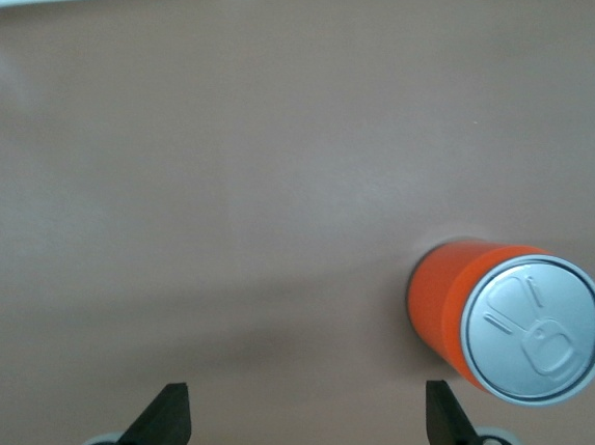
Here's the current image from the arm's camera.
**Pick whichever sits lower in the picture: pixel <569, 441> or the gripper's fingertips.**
Pixel <569, 441>.

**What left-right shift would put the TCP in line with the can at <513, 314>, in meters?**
0.206 m right.

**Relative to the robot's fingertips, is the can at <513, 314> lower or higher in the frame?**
Higher.

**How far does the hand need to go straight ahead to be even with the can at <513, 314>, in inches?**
Around 10.3 in.

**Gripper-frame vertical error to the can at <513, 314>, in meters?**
0.051 m down.

